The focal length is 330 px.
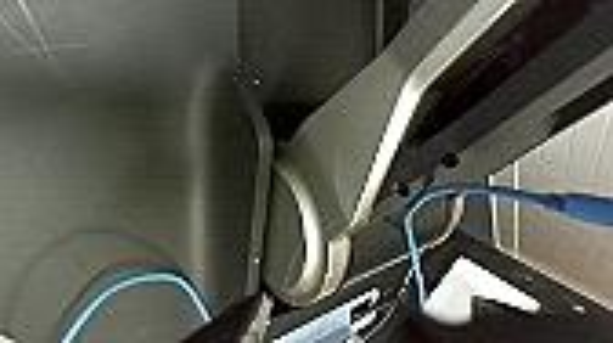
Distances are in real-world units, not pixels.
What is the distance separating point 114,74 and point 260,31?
12.5 cm

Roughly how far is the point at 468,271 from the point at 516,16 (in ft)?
3.07

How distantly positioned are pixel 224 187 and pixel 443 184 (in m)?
0.15

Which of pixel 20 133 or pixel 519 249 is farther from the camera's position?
pixel 519 249

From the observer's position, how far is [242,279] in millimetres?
258

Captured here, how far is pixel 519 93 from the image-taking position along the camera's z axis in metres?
0.14

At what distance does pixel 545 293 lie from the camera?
82.3cm

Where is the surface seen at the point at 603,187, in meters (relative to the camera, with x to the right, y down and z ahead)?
(1.102, 0.026, 1.182)

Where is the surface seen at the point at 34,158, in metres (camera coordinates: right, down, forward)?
(-0.149, -0.012, 0.181)

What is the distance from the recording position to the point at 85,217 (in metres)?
0.20

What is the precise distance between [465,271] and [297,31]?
882 millimetres

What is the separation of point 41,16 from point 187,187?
0.13m

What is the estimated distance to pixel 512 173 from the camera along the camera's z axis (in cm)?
141.7

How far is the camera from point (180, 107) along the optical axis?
221 mm

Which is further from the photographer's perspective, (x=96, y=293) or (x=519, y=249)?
(x=519, y=249)

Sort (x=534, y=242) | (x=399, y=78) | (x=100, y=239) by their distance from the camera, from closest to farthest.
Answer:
(x=399, y=78) → (x=100, y=239) → (x=534, y=242)

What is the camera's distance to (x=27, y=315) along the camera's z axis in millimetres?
197

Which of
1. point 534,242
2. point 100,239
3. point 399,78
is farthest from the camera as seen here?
point 534,242

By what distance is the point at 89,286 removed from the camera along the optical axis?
0.704 feet

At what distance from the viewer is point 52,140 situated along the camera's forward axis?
0.603 feet

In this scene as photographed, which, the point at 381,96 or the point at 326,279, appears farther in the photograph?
the point at 326,279

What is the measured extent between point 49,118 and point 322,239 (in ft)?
0.56

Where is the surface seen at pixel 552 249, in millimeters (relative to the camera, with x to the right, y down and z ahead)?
(1287, 355, 1664)
